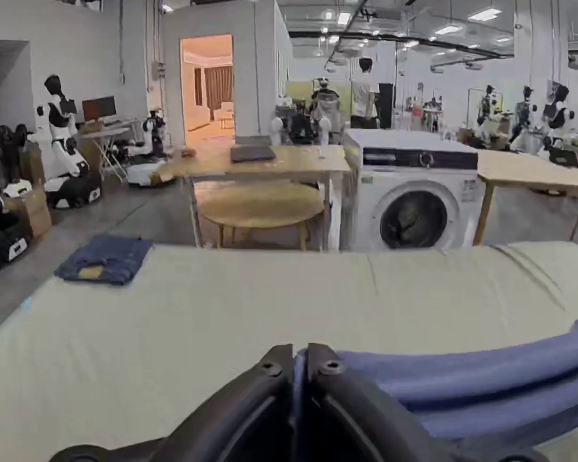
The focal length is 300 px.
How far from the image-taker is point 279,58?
5.957m

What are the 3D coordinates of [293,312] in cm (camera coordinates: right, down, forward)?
(1.1, 19.4, 70.5)

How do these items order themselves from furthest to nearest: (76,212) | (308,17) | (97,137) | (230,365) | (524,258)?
(308,17), (97,137), (76,212), (524,258), (230,365)

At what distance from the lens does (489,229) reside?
243.6 centimetres

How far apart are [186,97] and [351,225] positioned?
5.832m

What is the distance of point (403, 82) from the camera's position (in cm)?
696.0

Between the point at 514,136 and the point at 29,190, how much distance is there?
689.1 cm

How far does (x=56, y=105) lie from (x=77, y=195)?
41.48 inches

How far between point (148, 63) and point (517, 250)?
620.9 cm

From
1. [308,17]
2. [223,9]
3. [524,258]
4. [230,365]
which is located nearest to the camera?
[230,365]

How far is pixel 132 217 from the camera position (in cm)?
272.3

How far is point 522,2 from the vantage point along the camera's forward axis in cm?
383.8

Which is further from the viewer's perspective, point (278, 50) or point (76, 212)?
point (278, 50)

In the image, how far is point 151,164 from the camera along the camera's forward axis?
3.488 m

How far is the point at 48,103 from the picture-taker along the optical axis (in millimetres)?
2420

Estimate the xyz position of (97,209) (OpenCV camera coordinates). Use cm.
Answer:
(-209.5, -20.7, 288.4)

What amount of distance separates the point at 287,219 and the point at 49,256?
1995 mm

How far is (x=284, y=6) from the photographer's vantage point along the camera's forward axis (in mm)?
7235

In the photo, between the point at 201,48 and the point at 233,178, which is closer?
the point at 233,178

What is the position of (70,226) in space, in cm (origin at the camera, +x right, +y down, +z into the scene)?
(-215.8, -1.3, 249.2)

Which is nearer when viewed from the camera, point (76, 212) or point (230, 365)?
point (230, 365)

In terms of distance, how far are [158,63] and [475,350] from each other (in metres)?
6.582

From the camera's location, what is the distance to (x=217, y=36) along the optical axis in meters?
5.177
